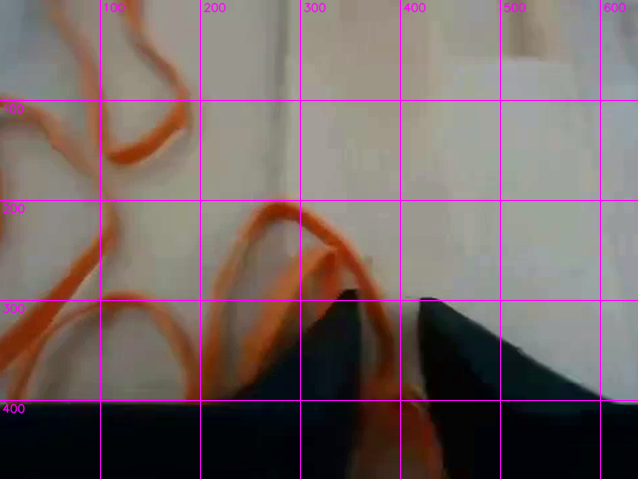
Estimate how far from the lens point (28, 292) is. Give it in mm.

~102 mm

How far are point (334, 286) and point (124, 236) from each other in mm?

~51 mm

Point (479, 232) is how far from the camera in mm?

~103 mm

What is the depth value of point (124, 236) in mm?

~105 mm

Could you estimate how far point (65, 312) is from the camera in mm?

~99 mm

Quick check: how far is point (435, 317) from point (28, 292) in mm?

~91 mm

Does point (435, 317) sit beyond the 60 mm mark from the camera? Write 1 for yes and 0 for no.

1

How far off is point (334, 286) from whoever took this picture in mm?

~101 mm

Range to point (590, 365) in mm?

~97 mm

